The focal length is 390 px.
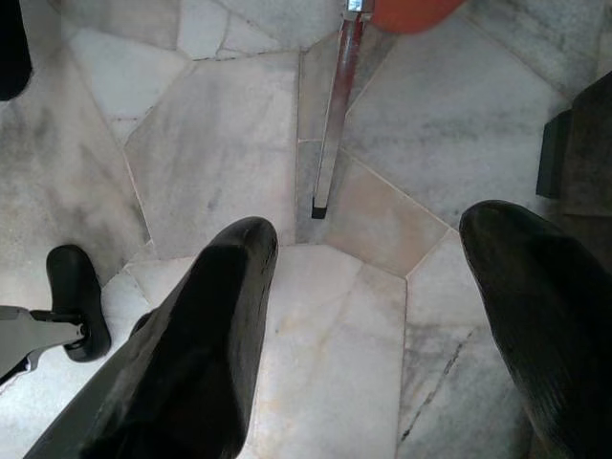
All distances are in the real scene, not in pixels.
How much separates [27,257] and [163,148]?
282 millimetres

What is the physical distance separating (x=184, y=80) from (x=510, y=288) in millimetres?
634

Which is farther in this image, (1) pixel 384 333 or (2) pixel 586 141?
(1) pixel 384 333

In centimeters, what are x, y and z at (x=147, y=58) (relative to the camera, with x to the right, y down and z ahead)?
(-25.1, -26.3, 61.0)

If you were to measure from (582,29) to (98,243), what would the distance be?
0.862 m

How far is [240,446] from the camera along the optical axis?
0.239ft

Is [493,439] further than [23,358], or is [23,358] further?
[493,439]

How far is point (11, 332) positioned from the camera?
461 millimetres

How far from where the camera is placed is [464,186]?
63.8 centimetres

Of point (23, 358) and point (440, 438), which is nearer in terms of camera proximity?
point (23, 358)

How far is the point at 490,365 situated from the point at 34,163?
2.671ft

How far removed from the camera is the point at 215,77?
615mm

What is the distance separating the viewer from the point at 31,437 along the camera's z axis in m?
0.634

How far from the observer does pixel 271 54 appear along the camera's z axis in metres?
0.615

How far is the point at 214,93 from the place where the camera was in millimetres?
617

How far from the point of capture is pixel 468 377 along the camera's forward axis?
0.650 metres

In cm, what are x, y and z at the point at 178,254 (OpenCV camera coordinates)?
(-20.7, 4.8, 62.7)

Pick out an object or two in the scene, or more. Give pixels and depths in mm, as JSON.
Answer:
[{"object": "floor", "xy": [402, 115], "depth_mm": 627}]
